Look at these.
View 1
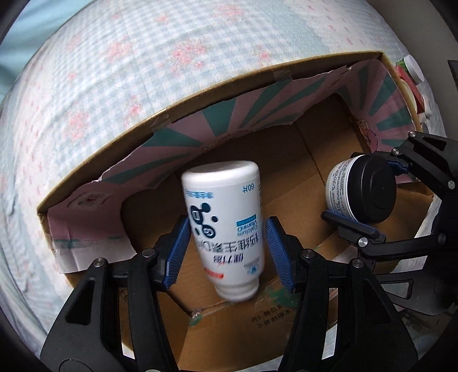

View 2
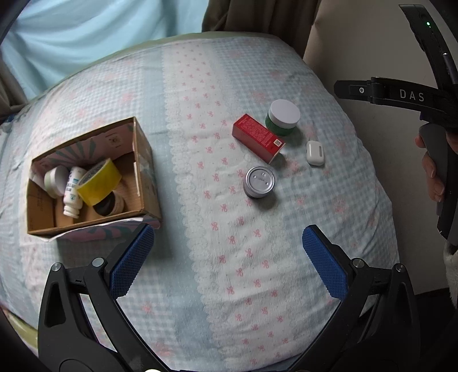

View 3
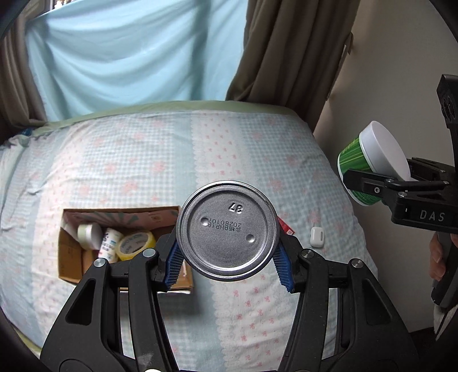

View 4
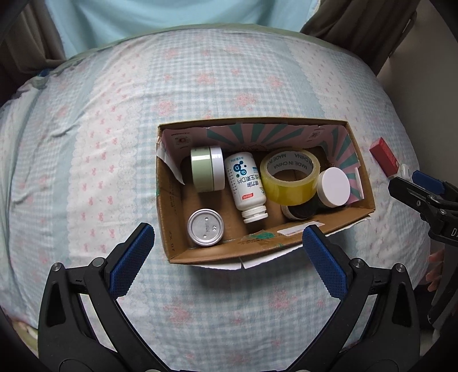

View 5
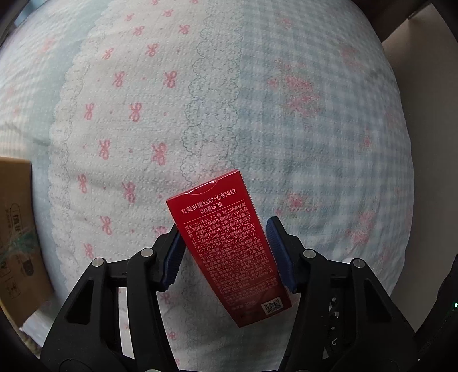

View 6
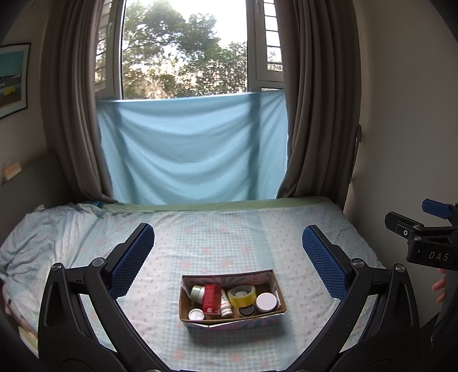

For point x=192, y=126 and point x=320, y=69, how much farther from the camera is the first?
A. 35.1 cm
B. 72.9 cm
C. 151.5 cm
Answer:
A. 35.1 cm
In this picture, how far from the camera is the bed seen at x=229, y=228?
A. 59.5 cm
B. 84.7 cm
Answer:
B. 84.7 cm
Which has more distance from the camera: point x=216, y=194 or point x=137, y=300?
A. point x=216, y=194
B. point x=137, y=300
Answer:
A. point x=216, y=194
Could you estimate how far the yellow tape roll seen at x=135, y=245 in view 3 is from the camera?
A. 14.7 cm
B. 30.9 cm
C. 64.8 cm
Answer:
B. 30.9 cm
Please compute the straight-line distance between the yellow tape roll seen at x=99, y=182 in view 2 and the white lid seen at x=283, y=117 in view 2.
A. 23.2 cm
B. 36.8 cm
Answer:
B. 36.8 cm
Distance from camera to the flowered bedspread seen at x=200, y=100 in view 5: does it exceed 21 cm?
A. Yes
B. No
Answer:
B. No
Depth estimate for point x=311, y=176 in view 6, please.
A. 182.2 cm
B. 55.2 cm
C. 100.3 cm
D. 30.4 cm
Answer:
C. 100.3 cm
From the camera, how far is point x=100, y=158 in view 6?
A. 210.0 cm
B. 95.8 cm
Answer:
B. 95.8 cm
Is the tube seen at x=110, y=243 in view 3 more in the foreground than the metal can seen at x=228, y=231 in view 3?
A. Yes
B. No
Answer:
B. No
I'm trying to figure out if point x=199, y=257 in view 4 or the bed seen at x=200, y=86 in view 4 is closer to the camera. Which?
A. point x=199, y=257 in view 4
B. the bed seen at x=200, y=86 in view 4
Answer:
A. point x=199, y=257 in view 4
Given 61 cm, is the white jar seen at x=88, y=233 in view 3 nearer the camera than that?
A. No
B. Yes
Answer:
B. Yes
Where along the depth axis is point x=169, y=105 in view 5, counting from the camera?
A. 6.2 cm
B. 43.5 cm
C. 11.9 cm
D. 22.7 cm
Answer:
C. 11.9 cm
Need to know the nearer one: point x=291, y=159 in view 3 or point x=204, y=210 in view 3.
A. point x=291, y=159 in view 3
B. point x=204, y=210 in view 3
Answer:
B. point x=204, y=210 in view 3
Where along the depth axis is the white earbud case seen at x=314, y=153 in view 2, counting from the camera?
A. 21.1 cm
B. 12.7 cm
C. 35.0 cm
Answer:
C. 35.0 cm
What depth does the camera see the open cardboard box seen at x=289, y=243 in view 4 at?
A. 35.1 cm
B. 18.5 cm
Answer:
B. 18.5 cm
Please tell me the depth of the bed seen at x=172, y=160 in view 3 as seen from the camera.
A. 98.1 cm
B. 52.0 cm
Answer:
B. 52.0 cm
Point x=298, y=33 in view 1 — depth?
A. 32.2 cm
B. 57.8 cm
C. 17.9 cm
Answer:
C. 17.9 cm
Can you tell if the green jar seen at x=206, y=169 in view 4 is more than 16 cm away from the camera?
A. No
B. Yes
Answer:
B. Yes
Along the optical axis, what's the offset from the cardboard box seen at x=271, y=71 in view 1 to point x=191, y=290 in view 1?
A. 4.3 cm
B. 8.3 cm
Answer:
B. 8.3 cm
